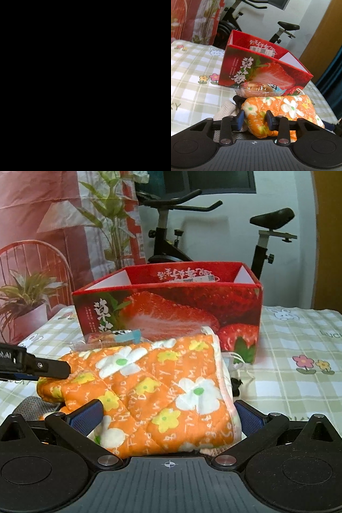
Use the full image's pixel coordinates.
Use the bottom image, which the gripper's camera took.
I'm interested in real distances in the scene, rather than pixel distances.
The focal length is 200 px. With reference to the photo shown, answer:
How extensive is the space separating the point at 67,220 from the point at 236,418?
0.850 meters

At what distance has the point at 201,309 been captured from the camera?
27.5 cm

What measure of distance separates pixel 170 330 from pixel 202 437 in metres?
0.213

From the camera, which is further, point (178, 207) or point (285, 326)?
point (178, 207)

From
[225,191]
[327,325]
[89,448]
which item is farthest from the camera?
[225,191]

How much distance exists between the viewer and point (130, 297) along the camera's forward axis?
29.1 centimetres

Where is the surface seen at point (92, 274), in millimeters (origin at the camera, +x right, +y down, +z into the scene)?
(-339, -299, 798)

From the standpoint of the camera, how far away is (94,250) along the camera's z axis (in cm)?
77.1

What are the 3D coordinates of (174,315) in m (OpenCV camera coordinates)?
(0.005, -0.039, 0.289)

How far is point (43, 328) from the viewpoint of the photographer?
0.540 metres

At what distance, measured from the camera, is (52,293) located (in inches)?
25.12

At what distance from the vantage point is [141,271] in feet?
1.616

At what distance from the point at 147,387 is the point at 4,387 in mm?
378

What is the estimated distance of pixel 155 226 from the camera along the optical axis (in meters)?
1.182

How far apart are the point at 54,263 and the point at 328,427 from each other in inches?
32.24

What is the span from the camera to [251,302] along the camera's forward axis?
0.824 feet

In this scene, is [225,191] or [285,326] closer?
[285,326]

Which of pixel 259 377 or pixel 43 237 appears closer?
pixel 259 377

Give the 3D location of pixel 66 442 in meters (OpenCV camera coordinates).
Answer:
(-0.039, 0.037, 0.060)

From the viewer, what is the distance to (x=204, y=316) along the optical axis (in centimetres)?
27.9

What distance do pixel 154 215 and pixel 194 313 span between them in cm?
122.7

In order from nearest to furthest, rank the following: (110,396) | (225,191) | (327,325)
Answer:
(110,396), (327,325), (225,191)

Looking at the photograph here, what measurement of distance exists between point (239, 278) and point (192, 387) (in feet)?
1.127
